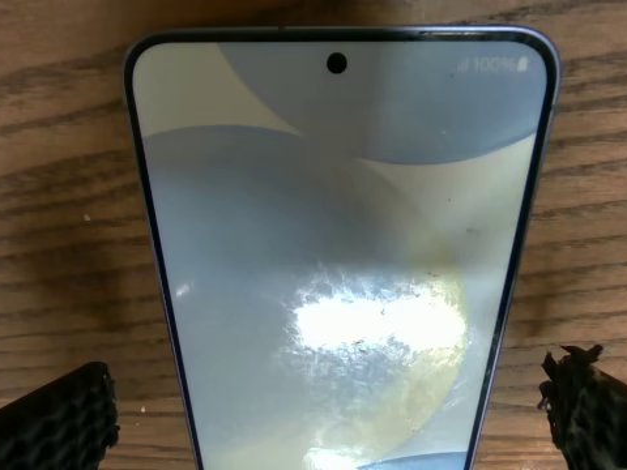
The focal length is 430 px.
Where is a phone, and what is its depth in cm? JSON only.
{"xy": [340, 263], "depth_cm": 8.8}
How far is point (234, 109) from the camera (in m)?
0.07
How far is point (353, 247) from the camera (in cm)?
8.6
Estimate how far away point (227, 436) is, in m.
0.11
